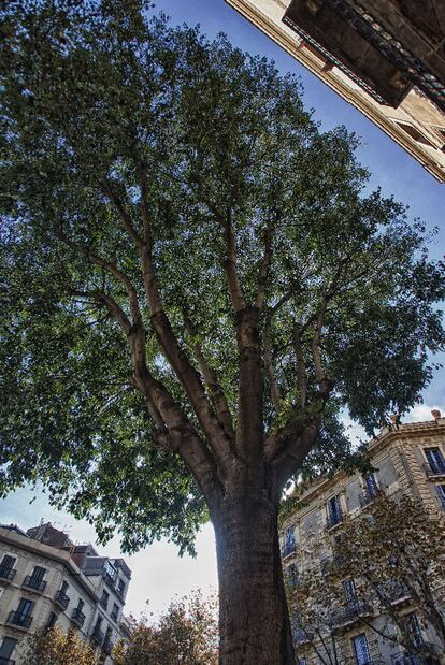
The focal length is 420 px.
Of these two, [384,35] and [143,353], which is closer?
[143,353]

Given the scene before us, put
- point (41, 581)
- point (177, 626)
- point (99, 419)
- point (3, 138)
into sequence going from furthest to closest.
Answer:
point (41, 581) > point (177, 626) > point (99, 419) > point (3, 138)

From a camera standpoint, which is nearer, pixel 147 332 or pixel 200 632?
pixel 147 332

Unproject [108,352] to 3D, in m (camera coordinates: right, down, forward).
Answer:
(-2.96, 0.53, 10.88)

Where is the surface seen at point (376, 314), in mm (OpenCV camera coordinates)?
(3953, -468, 10789)

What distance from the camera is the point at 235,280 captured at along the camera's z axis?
775 centimetres

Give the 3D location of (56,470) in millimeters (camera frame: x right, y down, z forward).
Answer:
(-4169, 3454, 10570)

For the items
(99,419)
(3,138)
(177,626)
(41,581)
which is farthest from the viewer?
(41,581)

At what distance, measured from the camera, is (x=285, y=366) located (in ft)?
38.8

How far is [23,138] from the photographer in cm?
777

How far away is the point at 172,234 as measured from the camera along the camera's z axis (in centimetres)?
1027

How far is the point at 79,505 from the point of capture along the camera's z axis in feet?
34.2

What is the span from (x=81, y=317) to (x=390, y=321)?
26.0 ft

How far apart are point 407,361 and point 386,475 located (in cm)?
1714

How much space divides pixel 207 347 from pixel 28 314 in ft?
15.6

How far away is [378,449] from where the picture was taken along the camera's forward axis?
84.8 ft

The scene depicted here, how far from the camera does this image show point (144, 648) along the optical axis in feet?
81.5

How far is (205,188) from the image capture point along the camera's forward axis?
384 inches

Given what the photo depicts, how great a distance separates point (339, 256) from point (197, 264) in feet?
12.0

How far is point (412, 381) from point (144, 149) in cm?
831

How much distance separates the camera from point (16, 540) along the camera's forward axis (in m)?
33.2

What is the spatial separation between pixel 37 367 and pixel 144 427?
3.08m

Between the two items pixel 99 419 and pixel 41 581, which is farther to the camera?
pixel 41 581
